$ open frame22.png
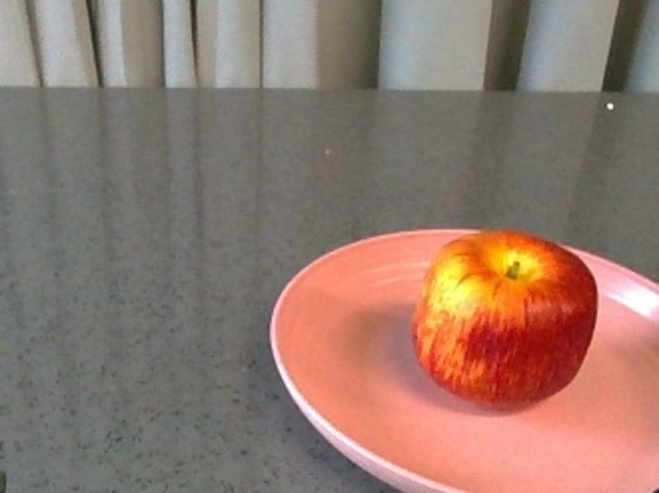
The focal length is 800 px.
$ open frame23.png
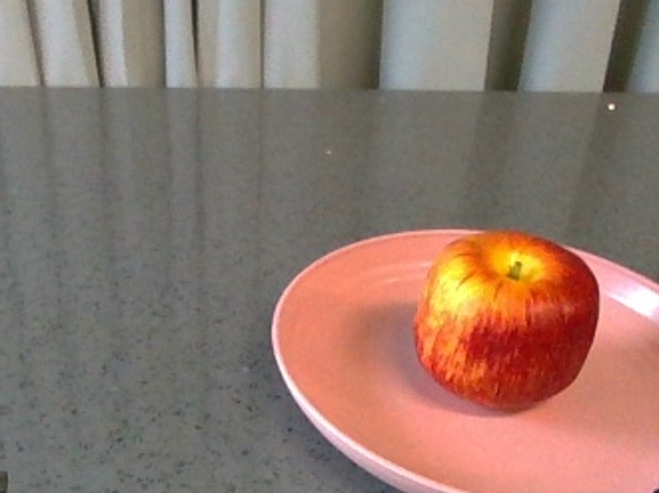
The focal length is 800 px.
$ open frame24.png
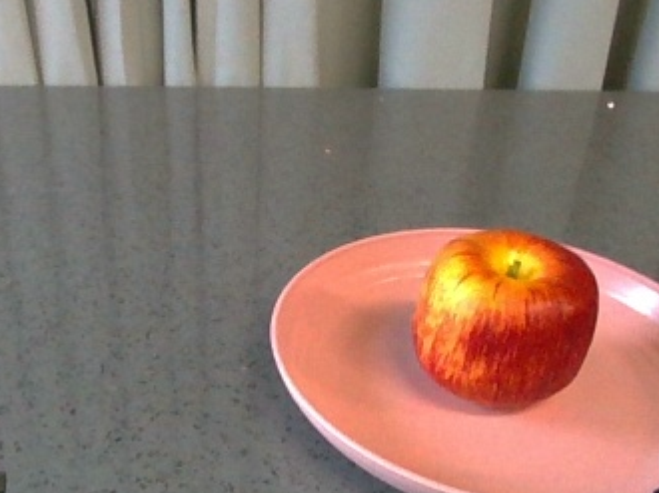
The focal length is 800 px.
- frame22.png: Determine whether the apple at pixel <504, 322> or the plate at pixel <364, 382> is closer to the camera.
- the apple
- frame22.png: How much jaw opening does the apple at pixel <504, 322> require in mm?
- 67 millimetres
